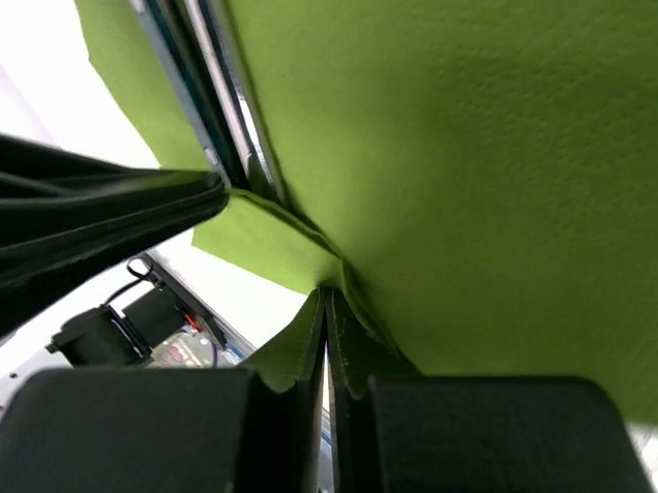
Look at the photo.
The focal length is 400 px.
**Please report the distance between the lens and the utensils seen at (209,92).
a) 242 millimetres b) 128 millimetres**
b

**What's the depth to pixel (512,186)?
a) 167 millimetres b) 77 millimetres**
b

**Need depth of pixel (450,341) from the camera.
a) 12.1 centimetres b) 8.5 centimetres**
a

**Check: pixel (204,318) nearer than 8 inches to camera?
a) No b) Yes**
a

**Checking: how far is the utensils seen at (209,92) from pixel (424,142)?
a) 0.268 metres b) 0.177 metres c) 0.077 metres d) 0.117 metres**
c

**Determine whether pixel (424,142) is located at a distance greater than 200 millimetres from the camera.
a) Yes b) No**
b

